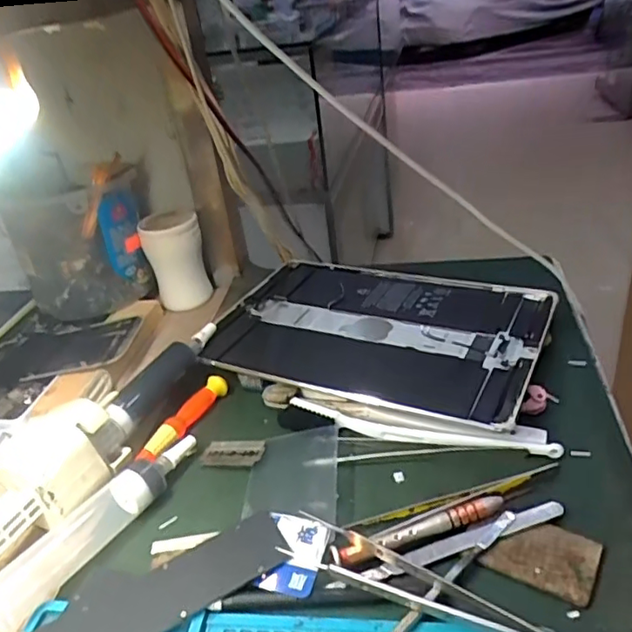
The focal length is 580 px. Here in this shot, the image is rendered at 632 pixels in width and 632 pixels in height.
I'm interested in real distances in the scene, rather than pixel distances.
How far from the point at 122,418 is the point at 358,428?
0.489 ft

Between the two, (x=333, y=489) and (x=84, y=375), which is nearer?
(x=333, y=489)

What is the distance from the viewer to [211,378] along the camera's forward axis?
16.36 inches

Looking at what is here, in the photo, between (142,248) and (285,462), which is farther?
(142,248)

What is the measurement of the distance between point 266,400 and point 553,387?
0.632 ft

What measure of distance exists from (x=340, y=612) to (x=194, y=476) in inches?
5.14

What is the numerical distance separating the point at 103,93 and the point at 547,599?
0.503m

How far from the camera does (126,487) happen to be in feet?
1.088

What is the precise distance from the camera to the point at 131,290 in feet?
1.729

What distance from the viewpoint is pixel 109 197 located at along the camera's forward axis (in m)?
0.486

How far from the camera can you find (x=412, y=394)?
41.7 cm

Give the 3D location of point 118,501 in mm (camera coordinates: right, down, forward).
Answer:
(-113, 107, 332)

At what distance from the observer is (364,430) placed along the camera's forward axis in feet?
1.197

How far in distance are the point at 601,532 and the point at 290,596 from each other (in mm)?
156

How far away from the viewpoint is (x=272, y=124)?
4.056ft

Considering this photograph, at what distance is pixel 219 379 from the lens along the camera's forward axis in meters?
0.415

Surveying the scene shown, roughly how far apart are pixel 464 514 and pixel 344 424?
0.100m

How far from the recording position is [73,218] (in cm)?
47.2

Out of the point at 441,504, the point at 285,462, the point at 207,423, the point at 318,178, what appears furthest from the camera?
the point at 318,178

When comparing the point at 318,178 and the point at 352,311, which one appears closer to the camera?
the point at 352,311

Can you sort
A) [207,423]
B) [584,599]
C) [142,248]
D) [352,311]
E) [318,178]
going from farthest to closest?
[318,178] > [142,248] > [352,311] > [207,423] > [584,599]

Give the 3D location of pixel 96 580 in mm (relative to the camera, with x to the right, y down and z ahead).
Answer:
(-113, 135, 295)

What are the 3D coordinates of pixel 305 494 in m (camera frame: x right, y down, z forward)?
(-0.006, 0.103, 0.332)
